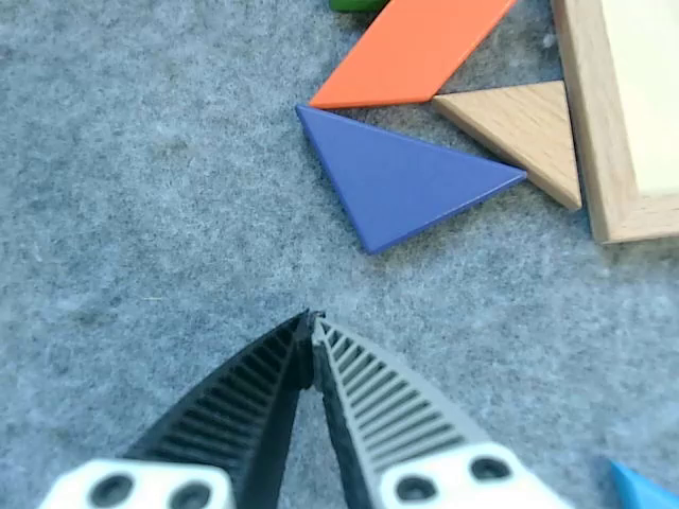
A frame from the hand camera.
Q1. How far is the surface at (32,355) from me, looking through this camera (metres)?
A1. approximately 0.143 m

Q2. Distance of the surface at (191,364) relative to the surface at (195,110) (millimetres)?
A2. approximately 75 mm

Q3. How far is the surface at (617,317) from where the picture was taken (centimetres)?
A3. approximately 12.6 cm

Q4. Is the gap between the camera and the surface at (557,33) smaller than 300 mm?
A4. yep

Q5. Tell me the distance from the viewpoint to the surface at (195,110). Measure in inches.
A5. approximately 5.7 in

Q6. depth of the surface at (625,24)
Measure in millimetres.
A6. approximately 130 mm

